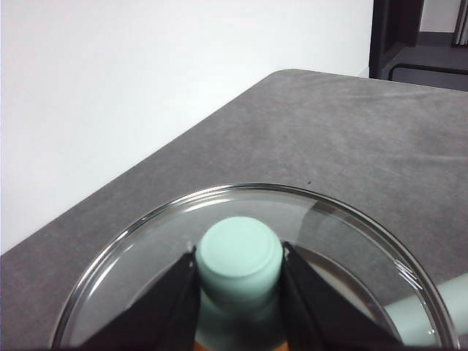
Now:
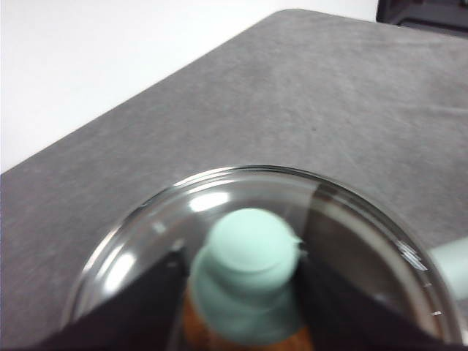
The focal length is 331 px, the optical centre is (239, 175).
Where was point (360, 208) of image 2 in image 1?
moved
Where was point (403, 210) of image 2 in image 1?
hidden
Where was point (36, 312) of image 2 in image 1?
out of view
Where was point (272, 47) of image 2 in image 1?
[269, 106]
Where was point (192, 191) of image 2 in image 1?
moved
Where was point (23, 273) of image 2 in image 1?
[44, 333]
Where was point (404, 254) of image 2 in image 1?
moved
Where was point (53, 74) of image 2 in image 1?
[73, 147]
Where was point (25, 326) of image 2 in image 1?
out of view
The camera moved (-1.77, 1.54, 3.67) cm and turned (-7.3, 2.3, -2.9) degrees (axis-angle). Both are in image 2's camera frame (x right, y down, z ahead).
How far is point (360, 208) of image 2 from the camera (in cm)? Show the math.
In image 1: it moved, so can't triangulate
Depth by eye ≈ 17.0 cm
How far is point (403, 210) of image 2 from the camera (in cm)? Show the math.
In image 1: hidden, so can't triangulate
Depth by eye ≈ 34.3 cm
